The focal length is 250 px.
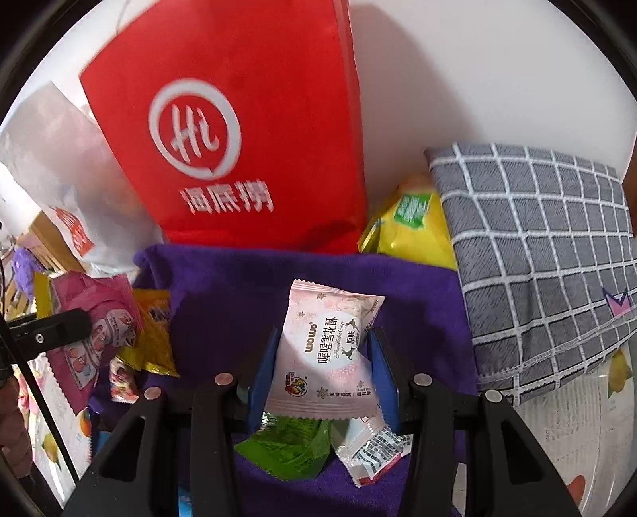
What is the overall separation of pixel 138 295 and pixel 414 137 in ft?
1.057

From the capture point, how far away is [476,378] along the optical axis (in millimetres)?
131

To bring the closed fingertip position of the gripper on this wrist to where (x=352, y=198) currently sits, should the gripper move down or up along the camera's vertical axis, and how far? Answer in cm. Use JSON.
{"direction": "up", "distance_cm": 9.0}

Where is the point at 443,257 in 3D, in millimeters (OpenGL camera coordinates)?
(97, 11, -182)

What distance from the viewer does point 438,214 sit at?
19.5 centimetres

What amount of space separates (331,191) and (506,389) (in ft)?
0.624

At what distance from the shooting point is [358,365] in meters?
0.101

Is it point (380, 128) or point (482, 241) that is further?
point (380, 128)

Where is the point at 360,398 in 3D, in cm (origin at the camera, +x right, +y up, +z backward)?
(1.6, -5.7, -9.8)

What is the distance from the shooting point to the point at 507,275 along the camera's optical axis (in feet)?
0.485

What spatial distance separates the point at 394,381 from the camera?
0.077 meters

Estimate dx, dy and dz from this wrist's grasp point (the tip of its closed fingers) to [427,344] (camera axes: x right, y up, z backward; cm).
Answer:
(7.3, -1.6, -2.9)

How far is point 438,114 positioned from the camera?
199 mm

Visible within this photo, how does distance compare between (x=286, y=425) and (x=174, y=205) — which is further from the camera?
(x=174, y=205)

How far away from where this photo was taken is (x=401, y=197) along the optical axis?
0.701 ft

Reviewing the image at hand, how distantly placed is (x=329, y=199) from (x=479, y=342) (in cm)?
14.9

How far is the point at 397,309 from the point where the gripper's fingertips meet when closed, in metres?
0.078

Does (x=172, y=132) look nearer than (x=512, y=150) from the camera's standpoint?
Yes

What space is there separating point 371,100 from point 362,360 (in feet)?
0.781

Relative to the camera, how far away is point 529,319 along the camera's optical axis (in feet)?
0.437

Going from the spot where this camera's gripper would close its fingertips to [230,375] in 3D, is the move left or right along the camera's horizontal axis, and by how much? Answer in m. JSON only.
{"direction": "left", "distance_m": 0.035}

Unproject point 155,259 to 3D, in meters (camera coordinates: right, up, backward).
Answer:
(-0.200, 0.013, -0.241)

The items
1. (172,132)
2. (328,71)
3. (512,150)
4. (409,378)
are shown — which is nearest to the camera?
(409,378)

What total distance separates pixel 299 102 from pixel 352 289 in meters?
0.148

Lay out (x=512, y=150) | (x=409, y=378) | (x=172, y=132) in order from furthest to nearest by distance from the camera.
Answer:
(x=512, y=150)
(x=172, y=132)
(x=409, y=378)

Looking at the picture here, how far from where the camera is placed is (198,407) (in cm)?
6.0

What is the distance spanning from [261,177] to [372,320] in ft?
0.407
